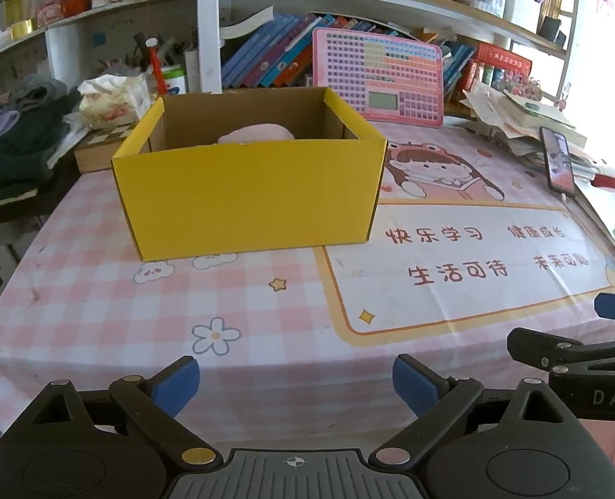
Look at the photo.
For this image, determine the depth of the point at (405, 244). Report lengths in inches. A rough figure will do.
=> 14in
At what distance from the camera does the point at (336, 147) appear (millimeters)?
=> 275mm
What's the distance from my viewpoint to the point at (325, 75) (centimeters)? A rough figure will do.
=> 65cm
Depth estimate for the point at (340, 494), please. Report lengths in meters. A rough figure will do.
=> 0.05m
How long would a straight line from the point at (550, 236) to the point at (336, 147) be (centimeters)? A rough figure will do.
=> 38cm
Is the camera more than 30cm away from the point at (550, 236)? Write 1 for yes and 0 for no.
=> 1
